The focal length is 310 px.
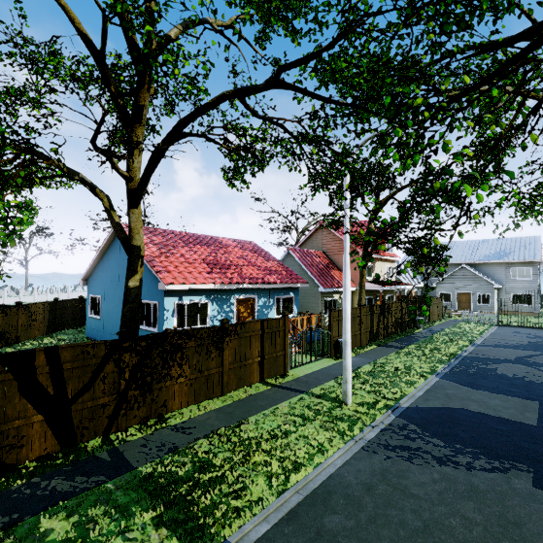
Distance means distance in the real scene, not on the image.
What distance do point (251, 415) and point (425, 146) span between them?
8.46 metres

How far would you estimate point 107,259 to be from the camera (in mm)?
19001

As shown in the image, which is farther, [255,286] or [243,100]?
[255,286]

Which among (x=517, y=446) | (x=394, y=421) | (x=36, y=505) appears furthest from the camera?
(x=394, y=421)

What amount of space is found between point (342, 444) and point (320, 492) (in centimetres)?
183

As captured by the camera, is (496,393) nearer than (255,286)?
Yes

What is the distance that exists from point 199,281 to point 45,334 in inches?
533

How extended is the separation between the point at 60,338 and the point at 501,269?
4403 cm

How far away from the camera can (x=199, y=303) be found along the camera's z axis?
15738 mm

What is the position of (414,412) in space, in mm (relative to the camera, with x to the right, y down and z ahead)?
(4571, 4483, 9835)

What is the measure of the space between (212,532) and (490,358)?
55.6 ft

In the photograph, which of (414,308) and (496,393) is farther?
(496,393)

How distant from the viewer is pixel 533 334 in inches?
936

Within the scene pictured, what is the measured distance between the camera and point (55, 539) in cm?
510

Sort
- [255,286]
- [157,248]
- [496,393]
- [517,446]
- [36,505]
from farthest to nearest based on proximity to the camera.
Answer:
[255,286] > [157,248] > [496,393] > [517,446] > [36,505]

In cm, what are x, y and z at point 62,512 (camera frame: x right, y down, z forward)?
(-362, 419, 564)

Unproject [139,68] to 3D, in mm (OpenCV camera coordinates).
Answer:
(-2763, -4273, 6557)

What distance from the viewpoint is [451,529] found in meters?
5.20

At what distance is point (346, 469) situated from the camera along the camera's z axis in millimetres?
6929

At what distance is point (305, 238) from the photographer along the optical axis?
1217 inches

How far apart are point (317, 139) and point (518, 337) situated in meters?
24.4

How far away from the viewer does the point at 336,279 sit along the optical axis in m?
26.0

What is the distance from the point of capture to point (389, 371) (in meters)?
13.7
